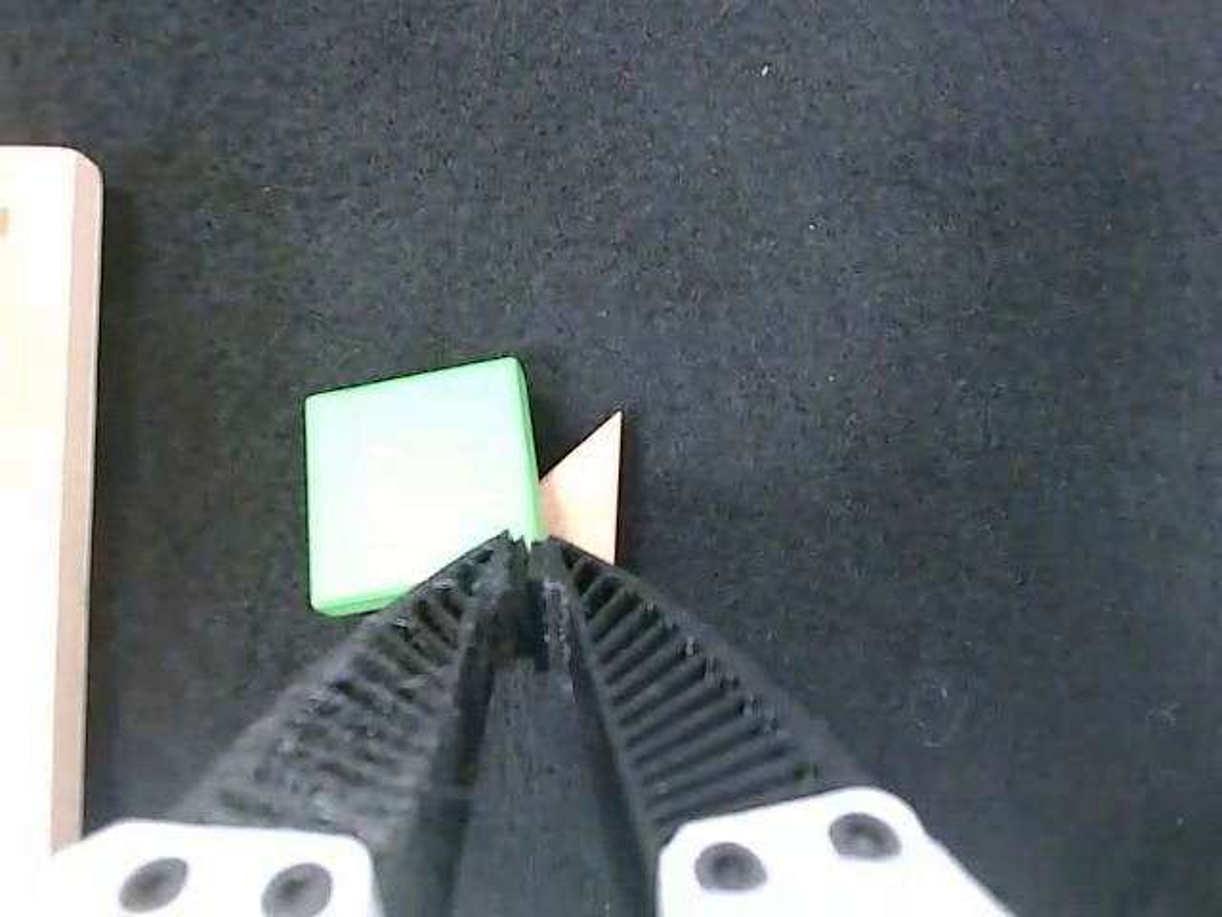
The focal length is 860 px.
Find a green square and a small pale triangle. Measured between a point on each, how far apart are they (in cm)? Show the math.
Green square: pixel (417, 478), depth ≈ 13.2 cm
Small pale triangle: pixel (589, 501), depth ≈ 13.9 cm
Offset in the image plane ≈ 2.6 cm
Depth offset = 13.9 - 13.2 = 0.7 cm
Straight-line distance = sqrt(offset in the image plane^2 + depth offset^2) = sqrt(2.6^2 + 0.7^2) = 2.7 cm
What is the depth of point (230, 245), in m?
0.150
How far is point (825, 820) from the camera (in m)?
0.077
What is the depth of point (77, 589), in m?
0.137
